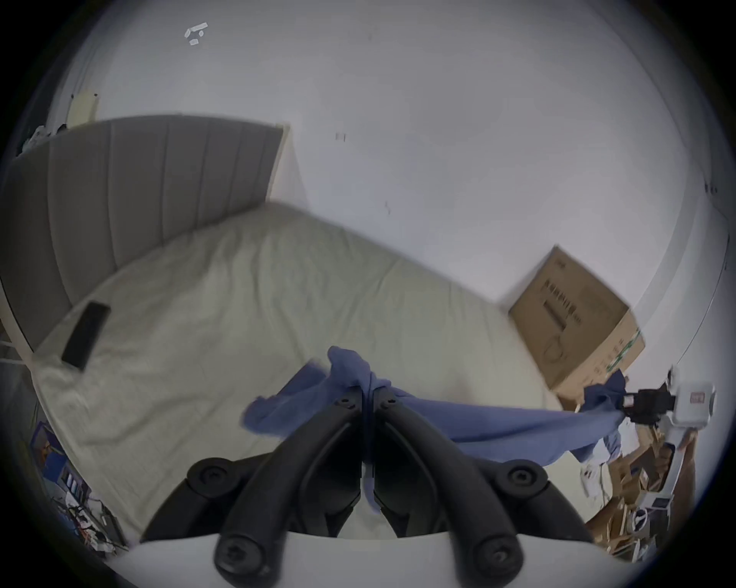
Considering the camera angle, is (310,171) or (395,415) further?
(310,171)

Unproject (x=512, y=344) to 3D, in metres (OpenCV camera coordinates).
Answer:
(0.642, 0.223, 0.823)

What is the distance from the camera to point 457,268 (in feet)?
3.569

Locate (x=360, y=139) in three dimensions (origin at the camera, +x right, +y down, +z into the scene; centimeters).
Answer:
(-3.6, -69.3, 81.4)

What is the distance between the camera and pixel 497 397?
509 millimetres

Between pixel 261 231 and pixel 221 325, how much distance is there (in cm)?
44.5

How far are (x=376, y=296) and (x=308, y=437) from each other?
598 mm

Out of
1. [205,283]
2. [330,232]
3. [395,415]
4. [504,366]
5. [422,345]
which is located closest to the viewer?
[395,415]

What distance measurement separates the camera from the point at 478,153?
771 millimetres

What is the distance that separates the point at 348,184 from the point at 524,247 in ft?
3.202

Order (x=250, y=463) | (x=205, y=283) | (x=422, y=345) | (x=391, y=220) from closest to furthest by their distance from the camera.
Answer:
1. (x=250, y=463)
2. (x=205, y=283)
3. (x=422, y=345)
4. (x=391, y=220)

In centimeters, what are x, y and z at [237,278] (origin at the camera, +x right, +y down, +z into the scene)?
(-31.3, -3.9, 46.2)

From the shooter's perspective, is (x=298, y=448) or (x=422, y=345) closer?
(x=298, y=448)

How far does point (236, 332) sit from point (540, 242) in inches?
53.94

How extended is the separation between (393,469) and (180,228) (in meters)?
0.752

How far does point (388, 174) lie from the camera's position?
2.920 ft

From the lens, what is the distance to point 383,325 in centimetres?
56.1

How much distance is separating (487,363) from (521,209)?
31.25 inches

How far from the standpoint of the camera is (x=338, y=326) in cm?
49.0

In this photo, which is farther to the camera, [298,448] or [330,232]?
[330,232]

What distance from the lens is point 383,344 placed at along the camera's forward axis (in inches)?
19.91

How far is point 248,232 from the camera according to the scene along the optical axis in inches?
25.34

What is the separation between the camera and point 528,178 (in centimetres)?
77.2
